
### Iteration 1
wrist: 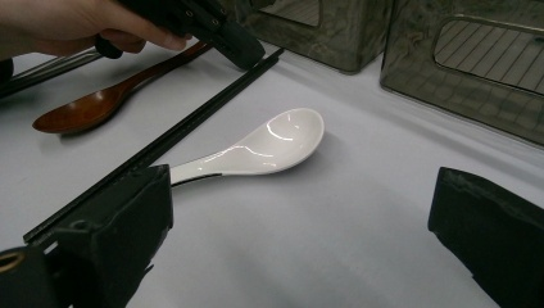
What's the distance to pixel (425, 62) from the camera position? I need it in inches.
7.1

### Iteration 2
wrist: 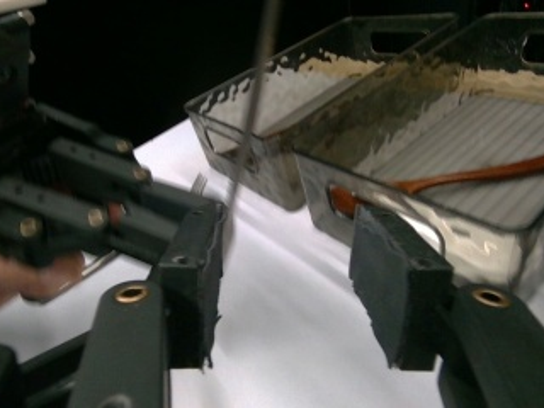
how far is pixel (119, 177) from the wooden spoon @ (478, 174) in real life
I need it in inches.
10.1
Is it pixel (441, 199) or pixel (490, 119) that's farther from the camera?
pixel (490, 119)
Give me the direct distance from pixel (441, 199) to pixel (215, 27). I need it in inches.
31.1

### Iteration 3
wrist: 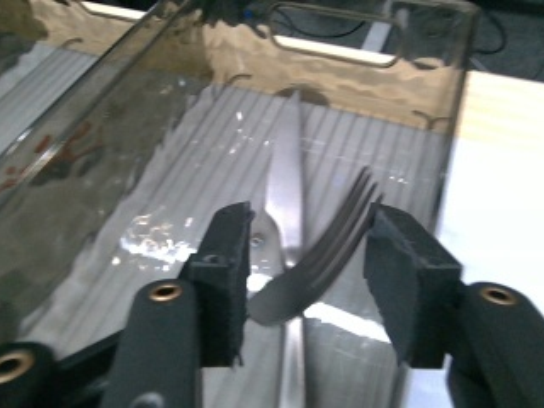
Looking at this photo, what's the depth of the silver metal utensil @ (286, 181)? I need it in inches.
8.7
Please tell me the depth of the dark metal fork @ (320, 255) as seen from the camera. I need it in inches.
7.7
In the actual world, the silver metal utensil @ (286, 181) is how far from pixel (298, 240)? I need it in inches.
1.6
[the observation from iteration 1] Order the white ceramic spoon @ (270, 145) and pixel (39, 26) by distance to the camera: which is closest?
white ceramic spoon @ (270, 145)
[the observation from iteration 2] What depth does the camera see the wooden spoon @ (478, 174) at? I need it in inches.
11.3
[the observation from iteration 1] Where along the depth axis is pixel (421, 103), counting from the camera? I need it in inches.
7.8
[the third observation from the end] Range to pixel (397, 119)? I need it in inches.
7.4
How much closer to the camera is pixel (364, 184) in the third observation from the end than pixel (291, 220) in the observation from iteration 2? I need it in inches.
6.3
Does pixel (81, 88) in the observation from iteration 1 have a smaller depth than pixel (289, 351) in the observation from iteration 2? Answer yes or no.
no
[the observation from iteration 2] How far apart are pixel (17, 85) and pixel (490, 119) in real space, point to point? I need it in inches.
14.6
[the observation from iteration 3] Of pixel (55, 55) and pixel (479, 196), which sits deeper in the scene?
pixel (55, 55)
